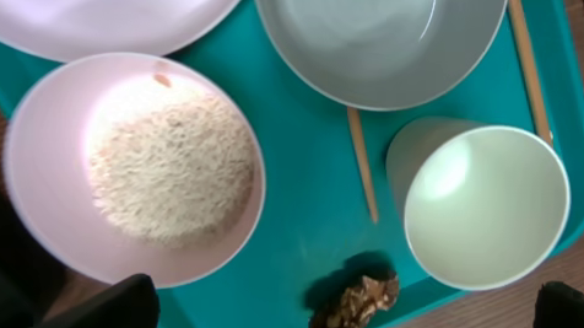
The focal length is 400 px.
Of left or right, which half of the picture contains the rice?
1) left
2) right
1)

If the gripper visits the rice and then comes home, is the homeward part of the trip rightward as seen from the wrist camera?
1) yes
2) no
1)

